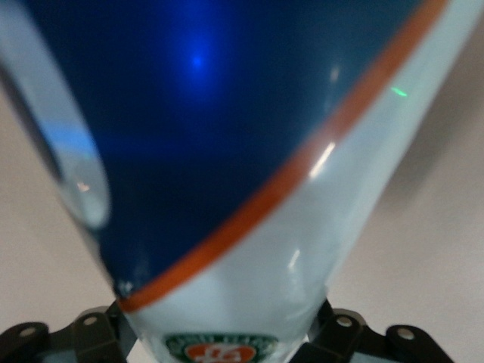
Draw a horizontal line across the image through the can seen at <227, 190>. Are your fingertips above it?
No.

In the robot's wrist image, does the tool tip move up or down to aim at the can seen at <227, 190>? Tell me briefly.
In the picture, up.

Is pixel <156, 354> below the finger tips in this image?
Yes.

